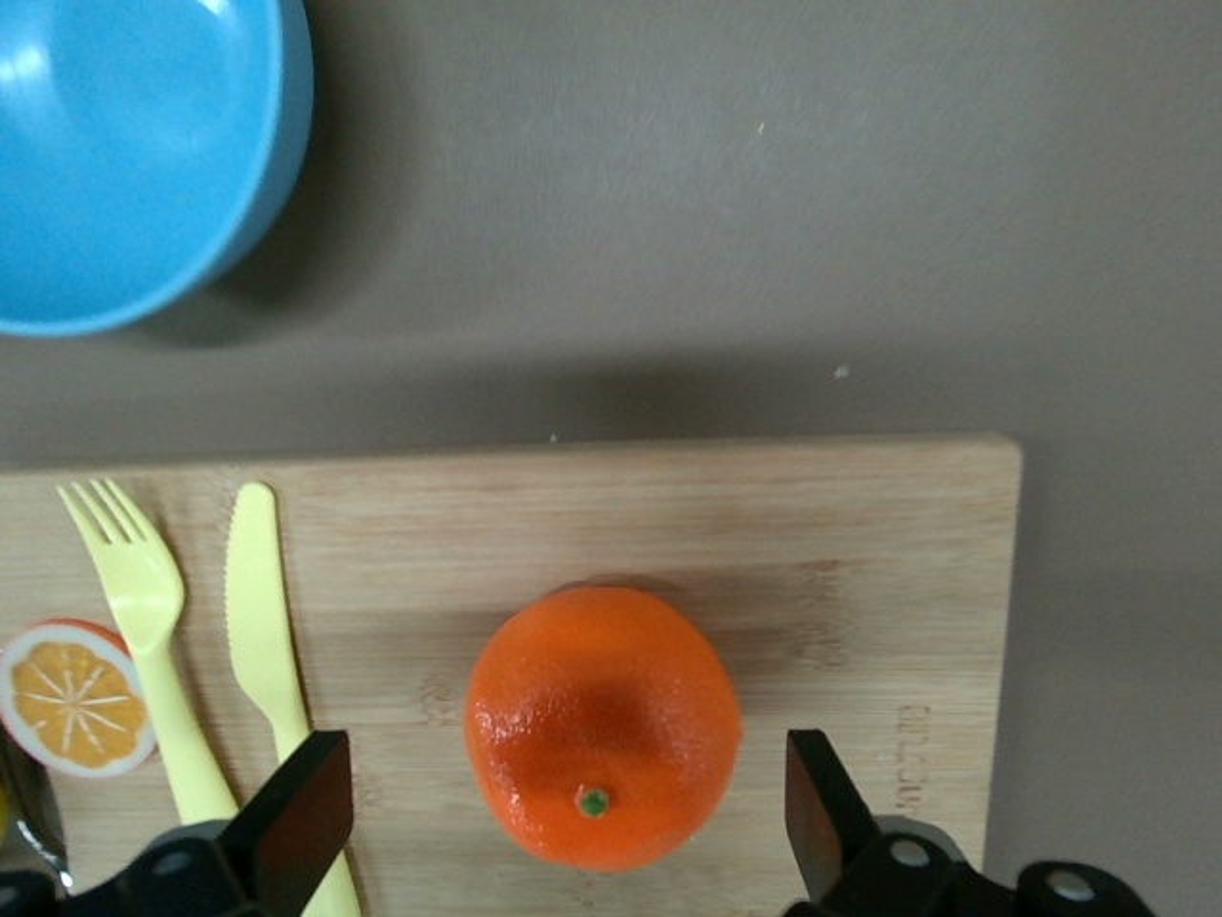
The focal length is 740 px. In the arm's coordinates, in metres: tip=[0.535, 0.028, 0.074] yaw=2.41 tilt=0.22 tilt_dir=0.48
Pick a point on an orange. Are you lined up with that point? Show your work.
Orange: at (602, 726)
Where the gripper would land: (581, 695)
Error right in the image ≈ 0.005 m
Error up in the image ≈ -0.007 m
Image right, in the arm's axes = (cos(yaw), sin(yaw)) = (cos(2.41), sin(2.41)) = (-0.744, 0.668)
Image up, in the arm's axes = (-sin(yaw), cos(yaw)) = (-0.668, -0.744)
Move = error right × image right + error up × image up = 0.005 × (-0.744, 0.668) + (-0.007) × (-0.668, -0.744) = (0.001, 0.009) m
Target = tip + move = (0.535, 0.028) + (0.001, 0.009) = (0.536, 0.037) m
Length of the move = √(0.001² + 0.009²) = 0.009 m
Lined up (within 0.02 m)? 0.009 < 0.02, so yes
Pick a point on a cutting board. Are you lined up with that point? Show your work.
Cutting board: at (842, 556)
Where the gripper would land: (581, 695)
Error right in the image ≈ 0.074 m
Error up in the image ≈ 0.015 m
Image right, in the arm's axes = (cos(yaw), sin(yaw)) = (cos(2.41), sin(2.41)) = (-0.744, 0.668)
Image up, in the arm's axes = (-sin(yaw), cos(yaw)) = (-0.668, -0.744)
Move = error right × image right + error up × image up = 0.074 × (-0.744, 0.668) + 0.015 × (-0.668, -0.744) = (-0.065, 0.038) m
Target = tip + move = (0.535, 0.028) + (-0.065, 0.038) = (0.470, 0.066) m
Length of the move = √((-0.065)² + 0.038²) = 0.075 m
Lined up (within 0.02 m)? 0.075 ≥ 0.02, so no
